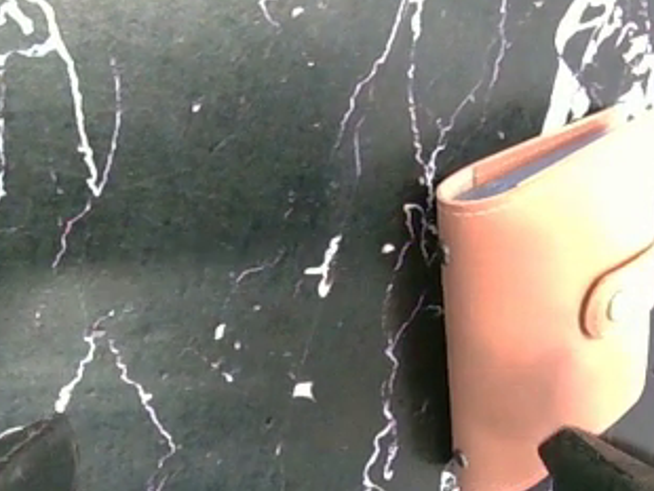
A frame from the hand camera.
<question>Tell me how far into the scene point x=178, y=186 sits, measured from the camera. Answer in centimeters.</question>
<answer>17.4 cm</answer>
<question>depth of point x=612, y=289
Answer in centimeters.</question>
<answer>23.7 cm</answer>
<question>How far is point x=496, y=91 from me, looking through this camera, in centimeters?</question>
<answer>21.9 cm</answer>
